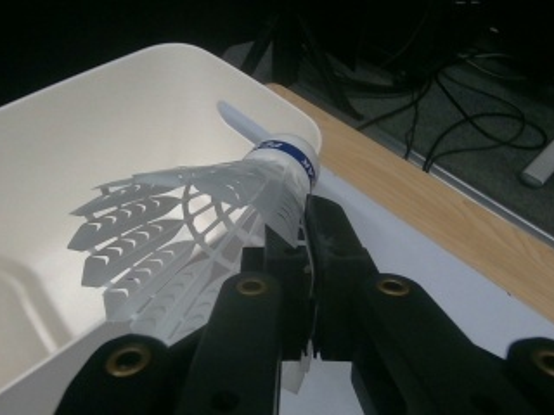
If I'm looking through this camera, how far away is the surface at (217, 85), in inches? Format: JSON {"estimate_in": 12.3}
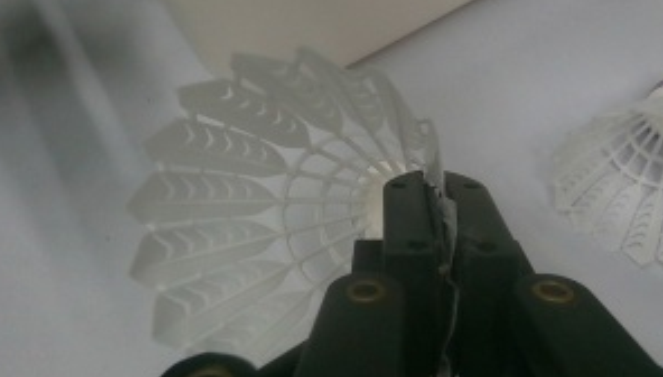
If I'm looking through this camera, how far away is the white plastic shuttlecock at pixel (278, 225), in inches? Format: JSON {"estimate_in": 6.5}
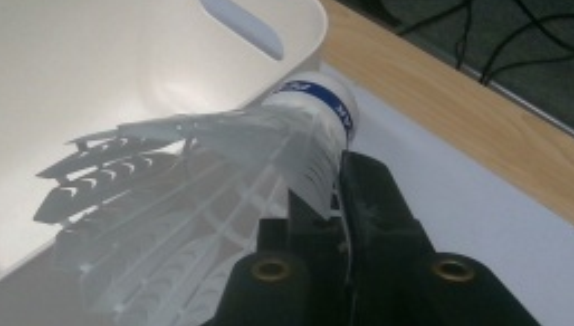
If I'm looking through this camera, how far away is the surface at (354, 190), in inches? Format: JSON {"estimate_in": 3.7}
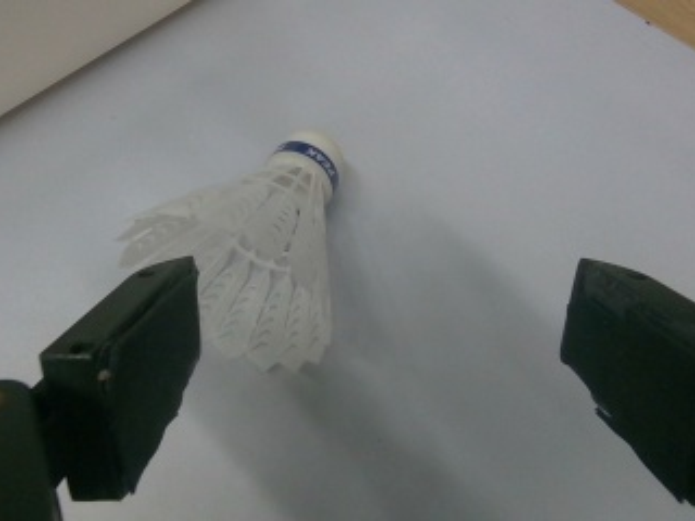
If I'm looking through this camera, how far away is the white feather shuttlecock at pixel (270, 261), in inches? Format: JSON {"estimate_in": 6.4}
